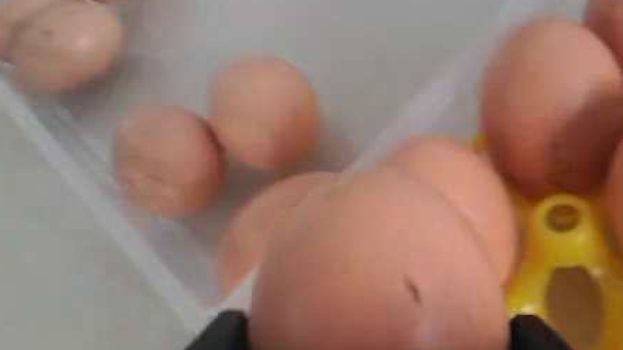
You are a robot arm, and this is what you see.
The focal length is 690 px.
[request] Edge to edge, how wide is the speckled brown egg at column 169, row 158, in centimetres?
[reply] 4.2 cm.
[request] How far off is the speckled brown egg at column 169, row 158 from whoever took this picture, in centimetres?
[reply] 27.8 cm.
